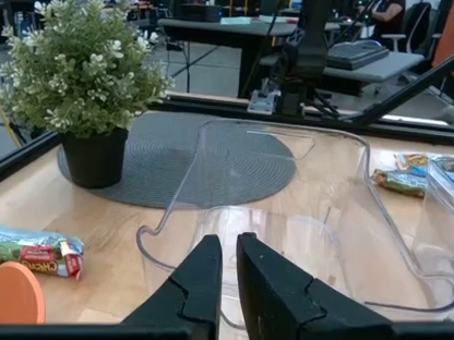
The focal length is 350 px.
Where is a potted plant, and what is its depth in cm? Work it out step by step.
Location: (82, 85)
Edge pixels: (39, 128), (137, 31)
Size in pixels = √((137 − 39)² + (128 − 31)²) = 138 px
Physical size ≈ 14.6 cm
Distance = focal length × physical size ÷ size in pixels = 350 × 14.6 ÷ 138 = 37.0 cm
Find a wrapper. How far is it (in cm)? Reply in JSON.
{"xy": [48, 251], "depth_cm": 31.3}
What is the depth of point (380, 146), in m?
0.661
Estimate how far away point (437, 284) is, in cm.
33.6
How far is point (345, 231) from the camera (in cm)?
40.8
